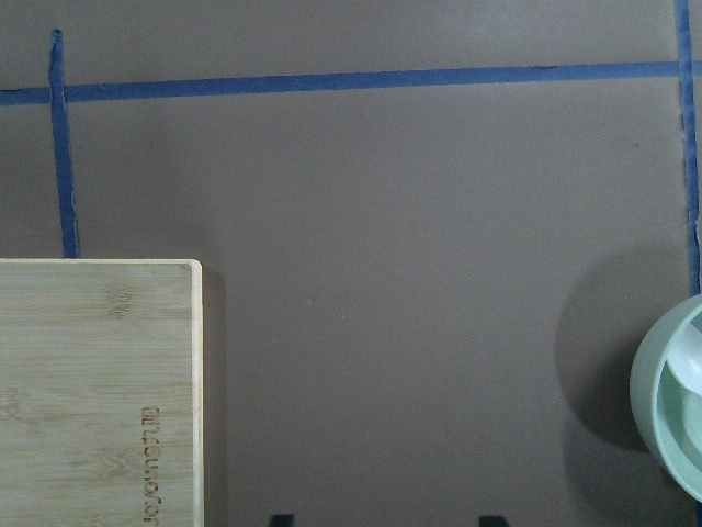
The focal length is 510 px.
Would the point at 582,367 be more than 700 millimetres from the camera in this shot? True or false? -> False.
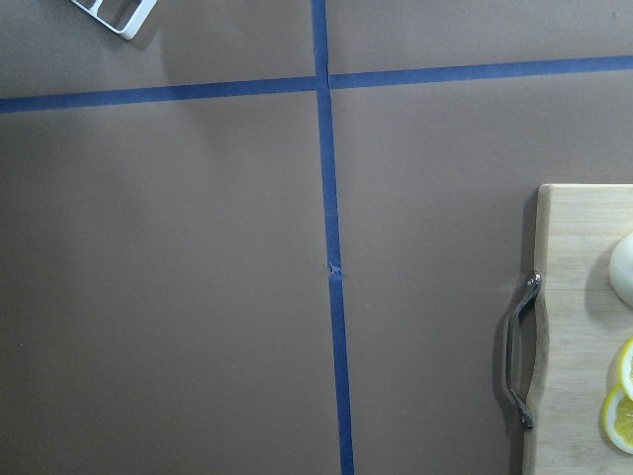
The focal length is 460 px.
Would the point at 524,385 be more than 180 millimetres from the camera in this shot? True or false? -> True.
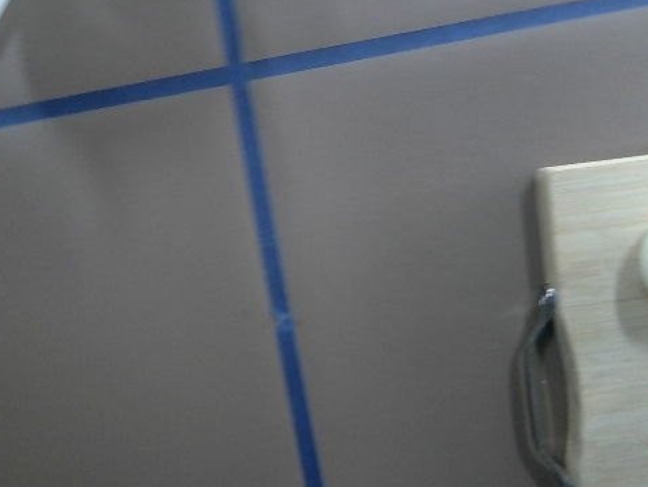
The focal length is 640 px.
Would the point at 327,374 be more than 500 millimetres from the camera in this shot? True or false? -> False.
